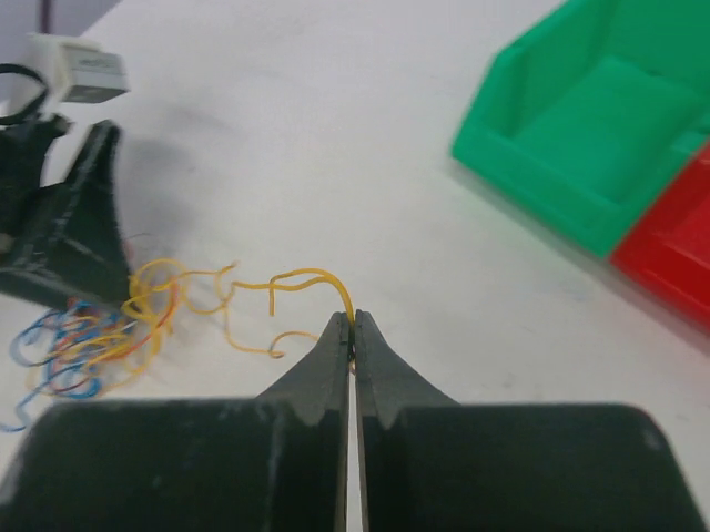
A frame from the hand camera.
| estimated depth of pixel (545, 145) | 12.2 in |
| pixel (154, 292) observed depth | 12.5 in |
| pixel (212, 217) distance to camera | 13.5 in |
